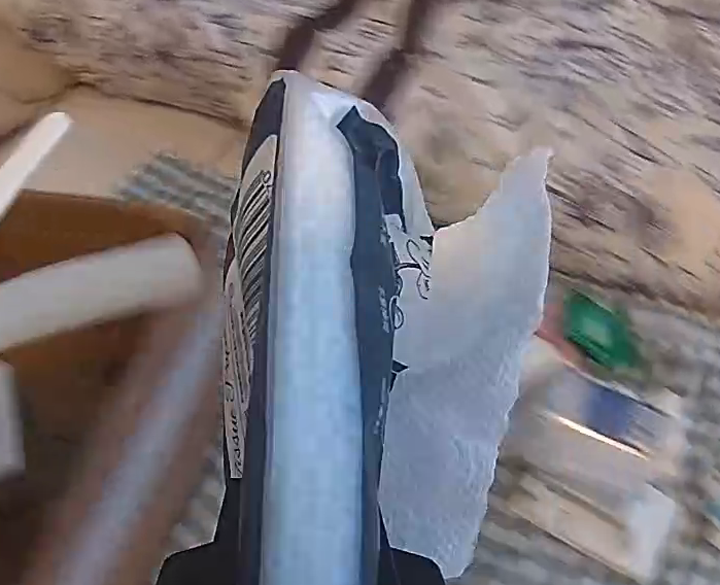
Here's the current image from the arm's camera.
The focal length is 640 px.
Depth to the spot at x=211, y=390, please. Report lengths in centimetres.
40.3

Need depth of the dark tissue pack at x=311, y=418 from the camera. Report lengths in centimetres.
8.6

